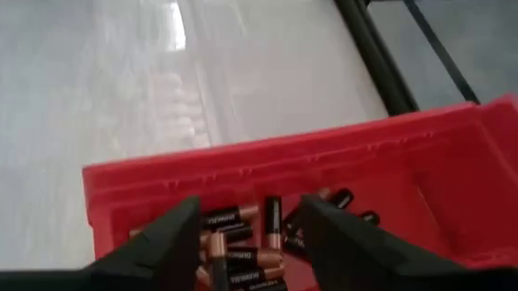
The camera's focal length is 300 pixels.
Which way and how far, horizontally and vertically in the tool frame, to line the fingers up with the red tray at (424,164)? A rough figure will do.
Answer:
right by 0.17 metres, down by 0.04 metres
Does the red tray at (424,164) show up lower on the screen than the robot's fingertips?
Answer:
no
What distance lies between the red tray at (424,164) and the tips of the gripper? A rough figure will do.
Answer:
0.24 metres
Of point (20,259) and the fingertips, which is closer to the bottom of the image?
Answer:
point (20,259)
